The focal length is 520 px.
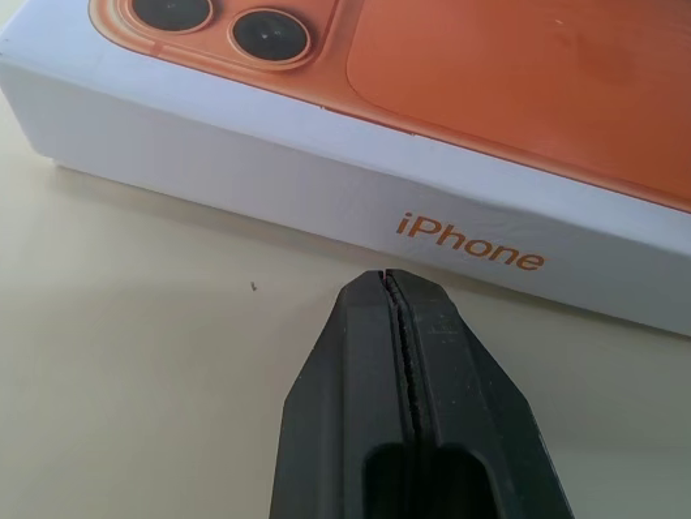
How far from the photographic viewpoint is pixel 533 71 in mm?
101

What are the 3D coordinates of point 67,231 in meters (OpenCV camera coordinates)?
(-0.057, -0.006, 0.103)

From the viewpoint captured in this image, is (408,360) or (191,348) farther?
(191,348)

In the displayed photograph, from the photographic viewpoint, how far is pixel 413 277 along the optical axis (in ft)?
0.284

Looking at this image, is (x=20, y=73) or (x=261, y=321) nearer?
(x=20, y=73)

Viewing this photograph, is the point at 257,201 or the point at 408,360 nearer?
the point at 408,360

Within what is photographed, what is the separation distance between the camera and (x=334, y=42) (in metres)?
0.093

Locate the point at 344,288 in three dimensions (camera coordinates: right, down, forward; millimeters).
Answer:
(0, 5, 84)

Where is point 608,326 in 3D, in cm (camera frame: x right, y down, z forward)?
(5.7, 1.5, 11.3)

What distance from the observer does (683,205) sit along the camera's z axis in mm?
92

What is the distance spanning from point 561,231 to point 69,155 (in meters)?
0.091

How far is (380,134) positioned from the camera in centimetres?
8.5

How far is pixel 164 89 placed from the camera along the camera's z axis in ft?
0.264

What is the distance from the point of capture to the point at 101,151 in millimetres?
93

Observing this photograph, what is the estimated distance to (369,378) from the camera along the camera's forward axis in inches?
2.46

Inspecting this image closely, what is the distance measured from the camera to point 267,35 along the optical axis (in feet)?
0.297

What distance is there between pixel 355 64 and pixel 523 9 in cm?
4.7

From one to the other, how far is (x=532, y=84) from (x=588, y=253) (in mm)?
35

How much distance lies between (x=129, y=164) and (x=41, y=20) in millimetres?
27

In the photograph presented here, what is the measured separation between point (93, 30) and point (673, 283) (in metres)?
0.113

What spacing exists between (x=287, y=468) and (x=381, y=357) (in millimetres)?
17
